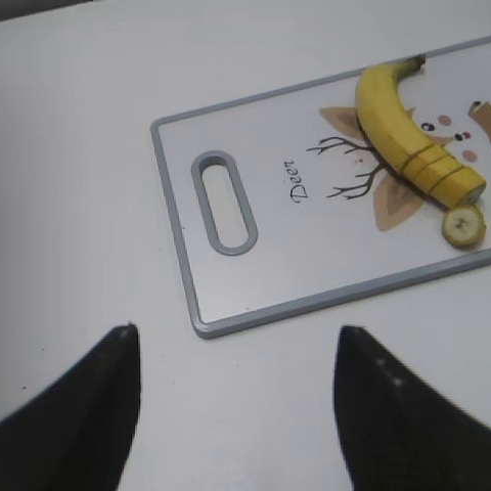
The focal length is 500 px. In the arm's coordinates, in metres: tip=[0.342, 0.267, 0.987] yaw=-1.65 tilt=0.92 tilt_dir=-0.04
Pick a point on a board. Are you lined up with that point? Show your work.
Board: pixel (326, 266)
Where the gripper would land, going straight down: (247, 469)
Offset right in the picture ~ 0.061 m
Offset up in the picture ~ 0.135 m
Picture right, in the arm's axes = (cos(yaw), sin(yaw)) = (cos(-1.65), sin(-1.65)) = (-0.079, -0.997)
Picture up, in the arm's axes = (-sin(yaw), cos(yaw)) = (0.997, -0.079)
Move = offset right * picture right + offset up * picture up = 0.061 * (-0.079, -0.997) + 0.135 * (0.997, -0.079) = (0.130, -0.071) m
Target = tip + move = (0.342, 0.267) + (0.130, -0.071) = (0.472, 0.196) m
Distance to move = sqrt(0.130**2 + (-0.071)**2) = 0.148 m
Lined up (within 0.02 m)? 0.148 >= 0.02, so no
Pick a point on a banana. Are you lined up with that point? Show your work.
Banana: pixel (400, 127)
Where the gripper would land, going straight down: (247, 469)
Offset right in the picture ~ 0.125 m
Offset up in the picture ~ 0.241 m
Picture right, in the arm's axes = (cos(yaw), sin(yaw)) = (cos(-1.65), sin(-1.65)) = (-0.079, -0.997)
Picture up, in the arm's axes = (-sin(yaw), cos(yaw)) = (0.997, -0.079)
Move = offset right * picture right + offset up * picture up = 0.125 * (-0.079, -0.997) + 0.241 * (0.997, -0.079) = (0.230, -0.144) m
Target = tip + move = (0.342, 0.267) + (0.230, -0.144) = (0.572, 0.123) m
Distance to move = sqrt(0.230**2 + (-0.144)**2) = 0.271 m
Lined up (within 0.02 m)? 0.271 >= 0.02, so no
